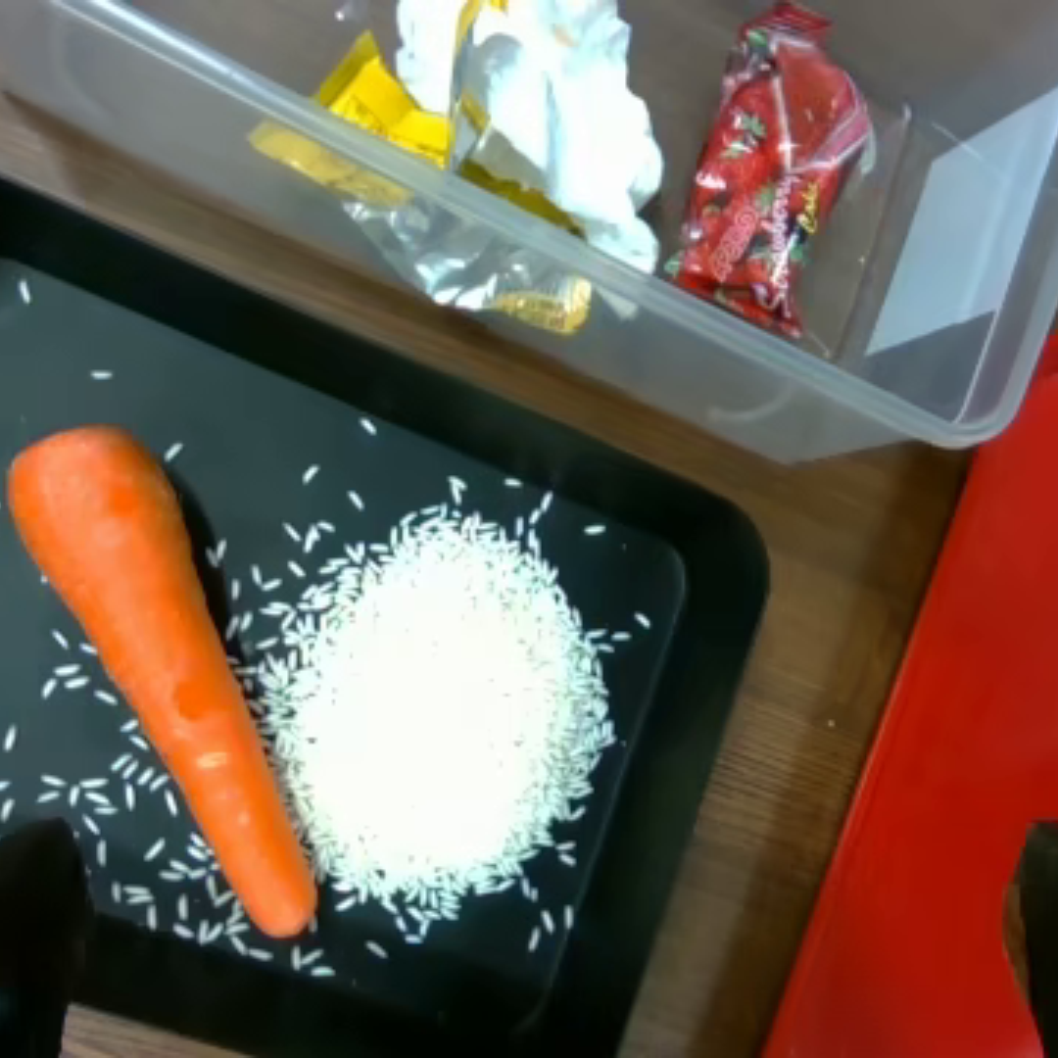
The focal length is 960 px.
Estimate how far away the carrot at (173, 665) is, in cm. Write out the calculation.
Physical size ≈ 14.7 cm
Endpoints: (58, 436), (304, 927)
Apparent size = √((304 - 58)² + (927 - 436)²) = 549 px
Depth = focal length · physical size / apparent size = 960 · 14.7 / 549 = 25.7 cm
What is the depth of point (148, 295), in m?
0.280
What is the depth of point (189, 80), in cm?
21.8
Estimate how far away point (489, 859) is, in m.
0.296
